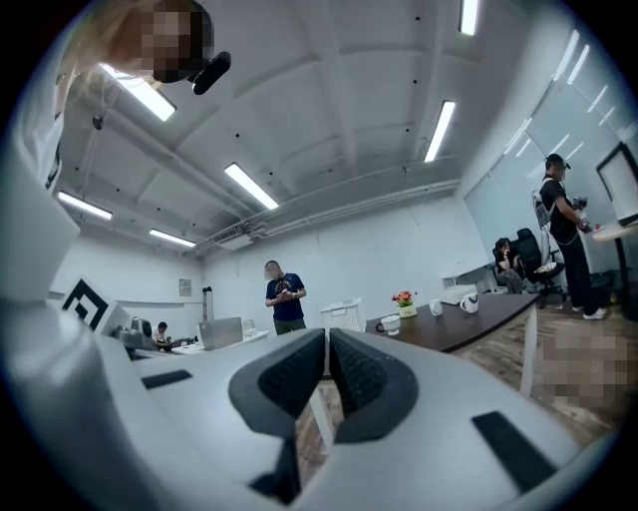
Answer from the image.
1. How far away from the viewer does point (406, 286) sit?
303 centimeters.
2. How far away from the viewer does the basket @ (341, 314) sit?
86 centimeters.
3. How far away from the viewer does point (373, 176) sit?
329 centimeters.
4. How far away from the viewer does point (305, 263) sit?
372 centimeters.
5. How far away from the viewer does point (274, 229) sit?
345 centimeters.
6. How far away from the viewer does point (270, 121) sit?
195 centimeters.
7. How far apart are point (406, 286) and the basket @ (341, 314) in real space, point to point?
277 centimeters.
